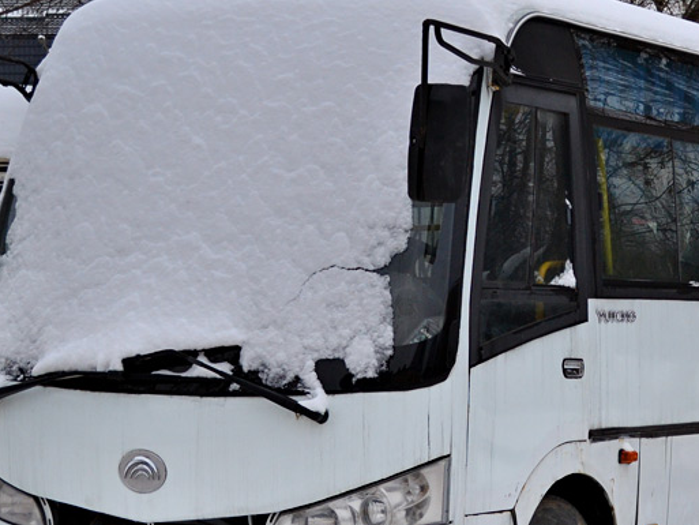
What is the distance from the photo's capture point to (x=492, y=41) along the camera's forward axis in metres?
7.28

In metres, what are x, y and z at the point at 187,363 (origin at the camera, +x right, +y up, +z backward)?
(-0.64, -0.40, -7.03)

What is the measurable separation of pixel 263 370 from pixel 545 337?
1328 millimetres

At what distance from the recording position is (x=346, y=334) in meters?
6.85

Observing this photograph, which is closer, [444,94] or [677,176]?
[444,94]

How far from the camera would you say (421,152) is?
22.2 ft

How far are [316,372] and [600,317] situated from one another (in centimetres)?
166

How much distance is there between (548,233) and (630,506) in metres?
1.45

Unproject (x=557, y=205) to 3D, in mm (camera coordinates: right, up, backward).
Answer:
(919, 253, -7724)

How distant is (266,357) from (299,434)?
0.33 metres

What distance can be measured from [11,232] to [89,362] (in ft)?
3.46

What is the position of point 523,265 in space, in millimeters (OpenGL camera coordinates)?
(738, -11, -7419)

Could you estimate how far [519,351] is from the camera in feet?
24.0

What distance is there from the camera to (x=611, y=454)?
800cm

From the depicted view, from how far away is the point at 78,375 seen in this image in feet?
23.8

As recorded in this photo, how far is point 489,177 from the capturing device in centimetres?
727

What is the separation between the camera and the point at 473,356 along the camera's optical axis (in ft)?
23.0

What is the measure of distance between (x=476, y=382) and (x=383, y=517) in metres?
0.66

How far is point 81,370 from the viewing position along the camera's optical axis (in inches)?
284
